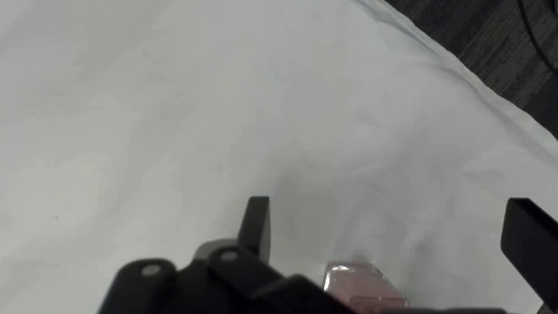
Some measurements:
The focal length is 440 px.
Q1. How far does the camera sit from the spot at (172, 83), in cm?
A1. 20.3 centimeters

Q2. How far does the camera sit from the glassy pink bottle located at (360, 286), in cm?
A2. 19.5 centimeters

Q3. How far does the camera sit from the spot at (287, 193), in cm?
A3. 21.4 centimeters

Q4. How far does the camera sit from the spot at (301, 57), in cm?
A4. 20.8 centimeters

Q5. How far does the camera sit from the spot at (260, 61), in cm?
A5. 20.6 centimeters

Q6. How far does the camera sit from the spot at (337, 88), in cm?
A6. 21.2 centimeters

